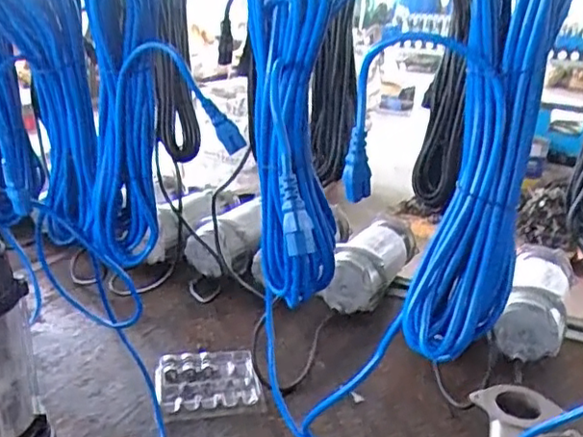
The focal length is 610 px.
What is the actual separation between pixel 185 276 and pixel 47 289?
0.971ft

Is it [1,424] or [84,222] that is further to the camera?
[84,222]

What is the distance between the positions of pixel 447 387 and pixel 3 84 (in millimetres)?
848

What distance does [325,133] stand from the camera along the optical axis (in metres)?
0.943

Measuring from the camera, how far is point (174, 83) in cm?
91.3

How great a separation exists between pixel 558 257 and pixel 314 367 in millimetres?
597

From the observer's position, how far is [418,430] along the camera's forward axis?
0.931 metres

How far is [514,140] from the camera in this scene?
1.615 feet

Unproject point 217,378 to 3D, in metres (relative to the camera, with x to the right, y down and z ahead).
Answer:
(-0.122, 0.265, 1.006)

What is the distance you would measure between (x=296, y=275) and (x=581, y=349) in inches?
30.78

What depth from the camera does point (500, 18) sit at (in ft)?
1.555

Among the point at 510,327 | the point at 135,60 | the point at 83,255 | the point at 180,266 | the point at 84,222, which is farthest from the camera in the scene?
the point at 180,266

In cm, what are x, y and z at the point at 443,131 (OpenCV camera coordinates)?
(20.6, -11.8, 82.6)

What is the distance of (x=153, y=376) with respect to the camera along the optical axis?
1.066 metres

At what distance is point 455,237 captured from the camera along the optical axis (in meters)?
0.509

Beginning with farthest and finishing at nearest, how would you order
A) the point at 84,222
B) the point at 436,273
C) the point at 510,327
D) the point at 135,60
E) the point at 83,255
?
the point at 83,255, the point at 510,327, the point at 84,222, the point at 135,60, the point at 436,273

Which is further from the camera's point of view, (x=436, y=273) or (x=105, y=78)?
(x=105, y=78)

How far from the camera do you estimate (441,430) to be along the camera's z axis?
92.8cm

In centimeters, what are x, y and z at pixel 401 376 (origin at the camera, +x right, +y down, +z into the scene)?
(18.9, 27.2, 104.3)

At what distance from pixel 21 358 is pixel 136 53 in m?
0.385

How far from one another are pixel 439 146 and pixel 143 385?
1.998 feet

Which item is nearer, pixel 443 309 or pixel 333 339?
pixel 443 309

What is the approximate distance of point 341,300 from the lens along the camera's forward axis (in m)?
1.230
